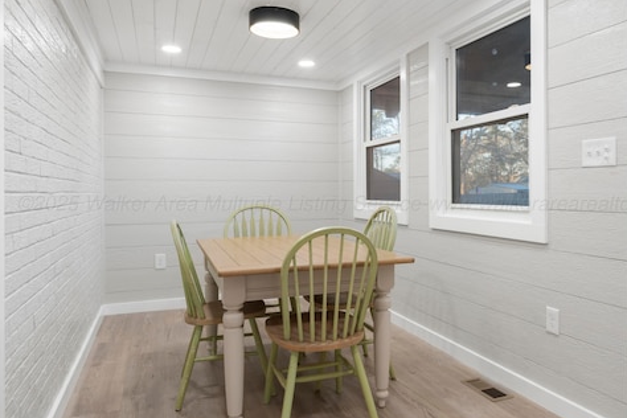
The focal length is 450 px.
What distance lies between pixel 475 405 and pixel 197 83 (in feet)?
11.8

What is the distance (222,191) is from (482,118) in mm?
2619

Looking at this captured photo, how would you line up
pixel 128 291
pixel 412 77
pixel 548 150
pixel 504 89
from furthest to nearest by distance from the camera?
pixel 128 291 > pixel 412 77 > pixel 504 89 > pixel 548 150

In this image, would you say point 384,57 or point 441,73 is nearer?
point 441,73

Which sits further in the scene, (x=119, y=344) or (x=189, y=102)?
(x=189, y=102)

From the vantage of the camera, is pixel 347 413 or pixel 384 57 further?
pixel 384 57

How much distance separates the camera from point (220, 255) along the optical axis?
2.40 meters

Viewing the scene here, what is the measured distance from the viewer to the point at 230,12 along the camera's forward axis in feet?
9.48

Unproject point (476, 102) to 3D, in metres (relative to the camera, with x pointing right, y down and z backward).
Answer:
(1.04, -0.67, -2.76)

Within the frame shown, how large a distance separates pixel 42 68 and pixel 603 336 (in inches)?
105

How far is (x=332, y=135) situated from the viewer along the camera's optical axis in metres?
4.78

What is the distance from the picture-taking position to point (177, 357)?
10.1 feet

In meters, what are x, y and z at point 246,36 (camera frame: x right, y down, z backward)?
(-0.48, -1.27, -3.34)

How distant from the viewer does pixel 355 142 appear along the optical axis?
440cm

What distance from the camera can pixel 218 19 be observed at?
118 inches

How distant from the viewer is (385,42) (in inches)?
135

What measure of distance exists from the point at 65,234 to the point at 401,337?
88.7 inches

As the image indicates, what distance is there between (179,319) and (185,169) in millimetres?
1360

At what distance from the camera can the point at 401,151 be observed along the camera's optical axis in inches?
137

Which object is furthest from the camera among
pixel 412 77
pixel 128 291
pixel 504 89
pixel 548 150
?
pixel 128 291

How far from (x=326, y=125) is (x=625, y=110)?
3272mm

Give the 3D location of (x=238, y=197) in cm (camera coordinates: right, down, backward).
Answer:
(-72, -11, -449)

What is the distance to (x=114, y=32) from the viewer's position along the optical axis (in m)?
3.32
